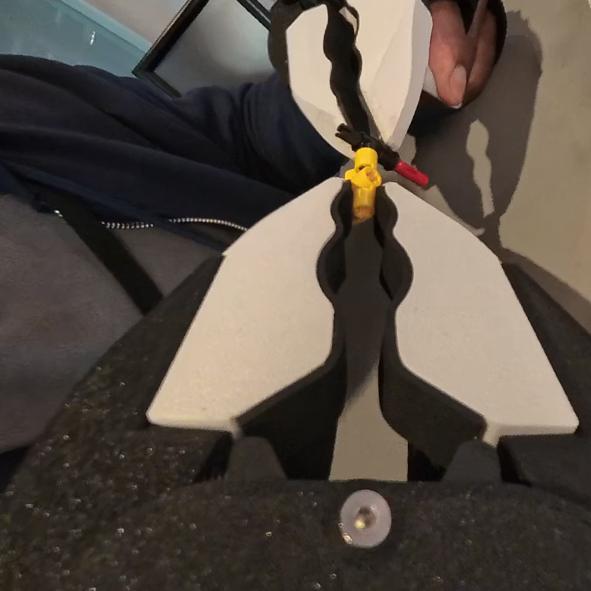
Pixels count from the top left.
> What depth does the camera see point (87, 546) at?
1. 88 millimeters
2. 61 millimeters
2
> For the log: distance between point (238, 254) and point (338, 393)?
1. 19 millimeters
2. 14 millimeters
3. 27 millimeters
4. 38 millimeters
4
> Does point (584, 162) appear deeper in the image than point (344, 182)?
1. No
2. Yes
2
> Camera-to-point (350, 419) range?
1. 135 millimeters
2. 228 millimeters
2
